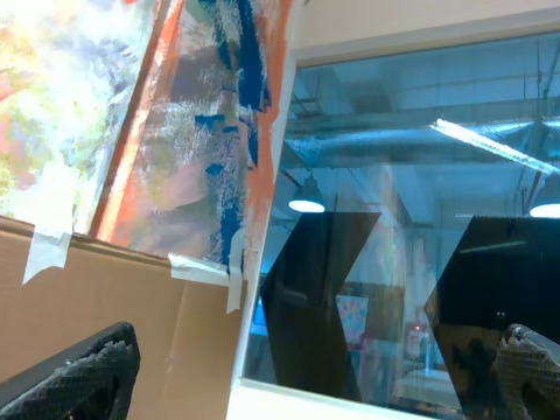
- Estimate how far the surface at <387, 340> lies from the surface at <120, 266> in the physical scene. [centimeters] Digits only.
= 53.9
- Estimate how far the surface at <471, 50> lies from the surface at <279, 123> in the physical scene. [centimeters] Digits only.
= 52.1
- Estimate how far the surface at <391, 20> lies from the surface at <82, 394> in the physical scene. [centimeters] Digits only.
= 110.2
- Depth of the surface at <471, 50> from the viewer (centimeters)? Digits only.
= 88.5
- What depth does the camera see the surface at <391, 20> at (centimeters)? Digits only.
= 98.0
